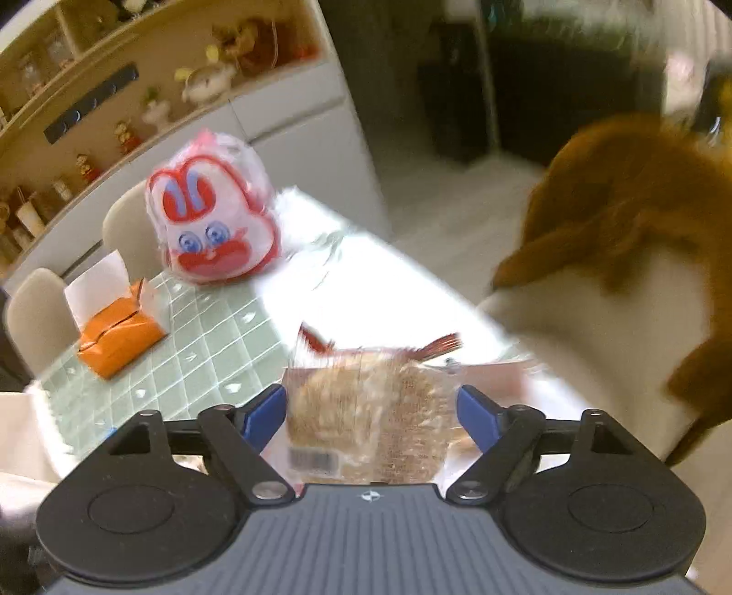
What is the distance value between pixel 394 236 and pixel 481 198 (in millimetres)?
553

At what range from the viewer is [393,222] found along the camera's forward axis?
1788 millimetres

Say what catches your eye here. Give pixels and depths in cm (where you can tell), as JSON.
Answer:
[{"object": "wrapped snack pack", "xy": [366, 412]}, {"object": "table", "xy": [220, 334], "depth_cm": 41.2}]

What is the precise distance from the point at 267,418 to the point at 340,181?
4.442 feet

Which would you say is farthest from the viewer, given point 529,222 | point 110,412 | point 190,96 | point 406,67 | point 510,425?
point 406,67

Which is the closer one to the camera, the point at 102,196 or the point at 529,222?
the point at 529,222

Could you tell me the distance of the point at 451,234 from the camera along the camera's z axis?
1621 mm

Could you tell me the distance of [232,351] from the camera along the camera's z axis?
388 mm

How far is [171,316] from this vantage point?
47.0 cm

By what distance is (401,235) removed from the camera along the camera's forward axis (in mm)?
1703

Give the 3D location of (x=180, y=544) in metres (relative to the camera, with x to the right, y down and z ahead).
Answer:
(-0.029, 0.036, 0.037)

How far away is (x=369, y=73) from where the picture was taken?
7.041 ft

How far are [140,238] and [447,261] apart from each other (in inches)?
48.33

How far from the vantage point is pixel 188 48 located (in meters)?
0.901

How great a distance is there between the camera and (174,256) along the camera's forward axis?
1.446 ft

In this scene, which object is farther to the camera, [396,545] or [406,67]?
[406,67]

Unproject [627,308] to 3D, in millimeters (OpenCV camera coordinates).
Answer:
(407, -2, 431)

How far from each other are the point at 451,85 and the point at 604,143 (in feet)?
5.496
